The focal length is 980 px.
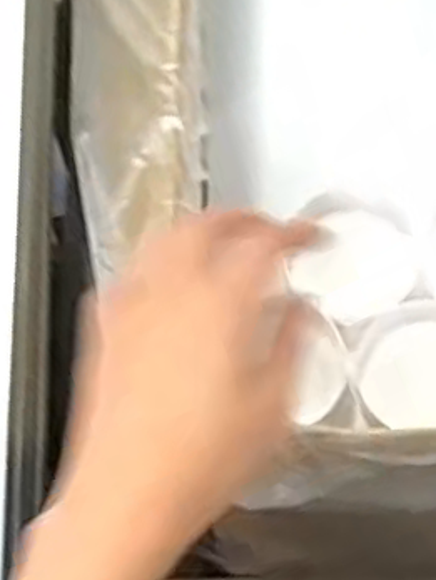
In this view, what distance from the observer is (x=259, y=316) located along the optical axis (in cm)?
38.0

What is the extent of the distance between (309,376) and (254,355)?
0.595 ft

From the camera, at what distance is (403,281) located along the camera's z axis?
564 mm

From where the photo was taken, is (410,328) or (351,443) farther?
(410,328)

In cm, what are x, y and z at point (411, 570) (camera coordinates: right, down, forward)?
(11.4, 16.5, 55.9)

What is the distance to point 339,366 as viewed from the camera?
0.54 metres

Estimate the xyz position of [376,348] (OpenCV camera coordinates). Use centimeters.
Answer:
(8.8, 3.3, 54.0)

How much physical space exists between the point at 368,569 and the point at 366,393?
109mm

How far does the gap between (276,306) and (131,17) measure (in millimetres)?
226

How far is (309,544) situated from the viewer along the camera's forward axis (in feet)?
1.80

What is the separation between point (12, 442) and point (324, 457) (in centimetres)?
14.4

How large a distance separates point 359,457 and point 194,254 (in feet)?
0.41

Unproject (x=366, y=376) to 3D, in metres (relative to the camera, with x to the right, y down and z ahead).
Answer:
(0.082, 0.048, 0.536)

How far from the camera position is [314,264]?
1.860ft

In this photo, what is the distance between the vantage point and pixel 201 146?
0.58m

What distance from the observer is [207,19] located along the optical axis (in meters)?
0.60

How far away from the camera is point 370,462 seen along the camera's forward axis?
0.44 m

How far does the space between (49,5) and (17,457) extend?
1.103 ft

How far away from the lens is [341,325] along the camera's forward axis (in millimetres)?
549
